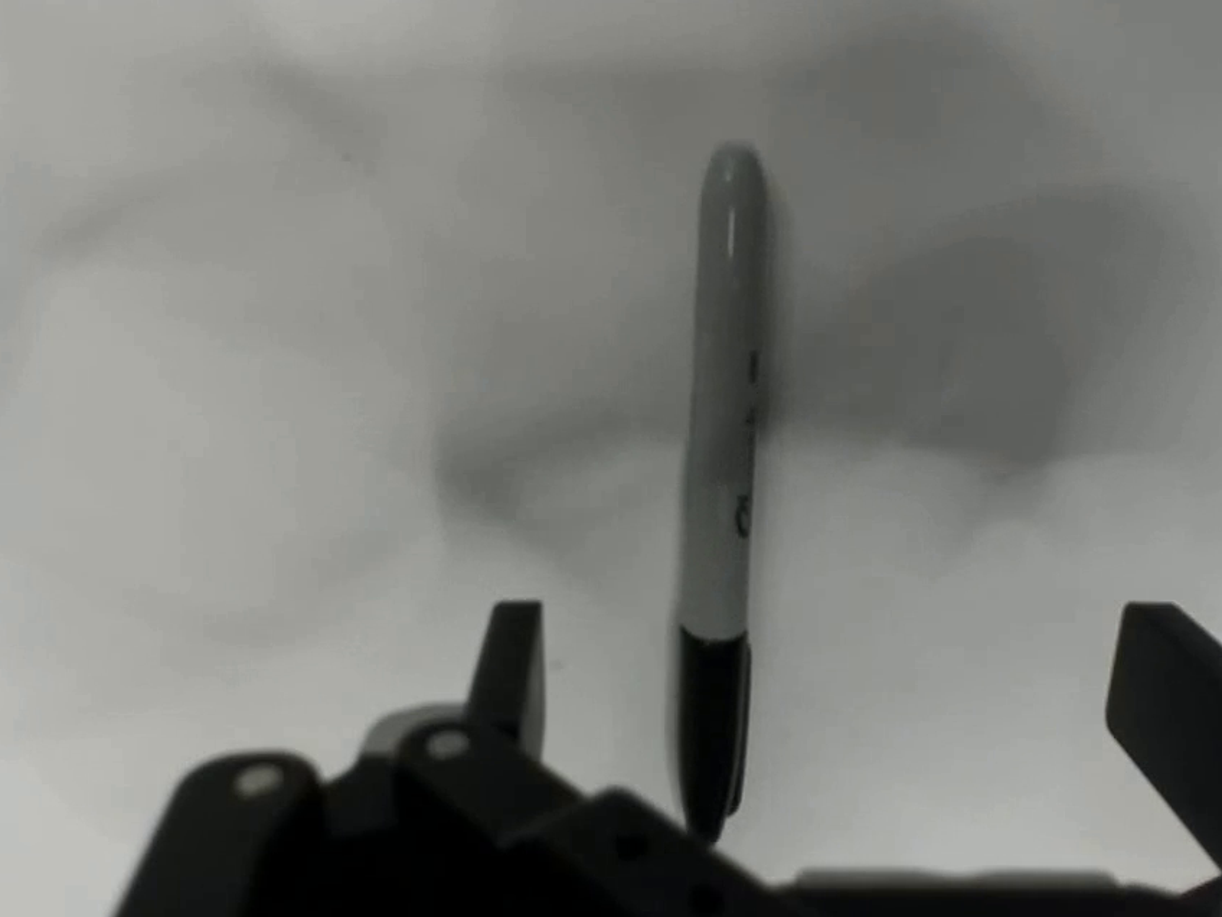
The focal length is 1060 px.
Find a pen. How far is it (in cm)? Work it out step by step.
Pixel: (729, 235)
Opposite edges: (683, 491), (752, 494)
Span in pixels = sqrt((752 - 683)**2 + (494 - 491)**2) = 69 px
True span ~ 1.3 cm
Depth = focal length * true span / span in pixels = 1060 * 1.3 / 69 = 20.0 cm
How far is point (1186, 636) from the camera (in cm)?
14.2
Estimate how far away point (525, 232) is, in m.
0.183
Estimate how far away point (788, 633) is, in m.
0.217
